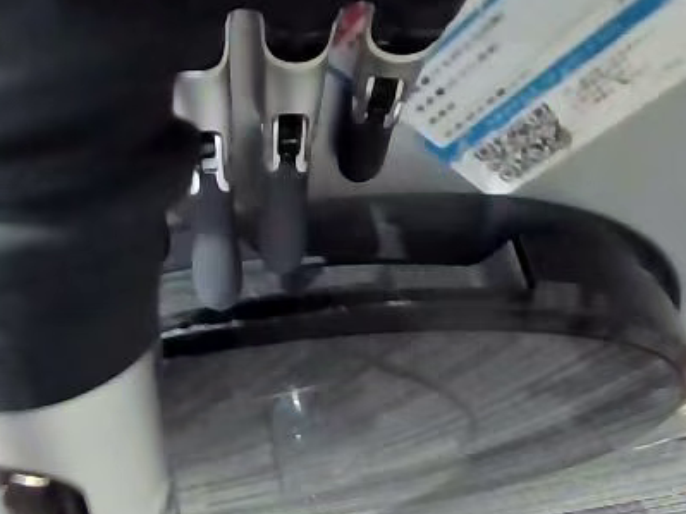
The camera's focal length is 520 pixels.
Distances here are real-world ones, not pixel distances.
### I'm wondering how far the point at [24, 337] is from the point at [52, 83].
Approximately 2.7 centimetres.

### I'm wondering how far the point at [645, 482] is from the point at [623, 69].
Approximately 55.3 centimetres.

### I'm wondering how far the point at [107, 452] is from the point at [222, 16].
Approximately 5.6 centimetres.

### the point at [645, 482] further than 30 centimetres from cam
Yep

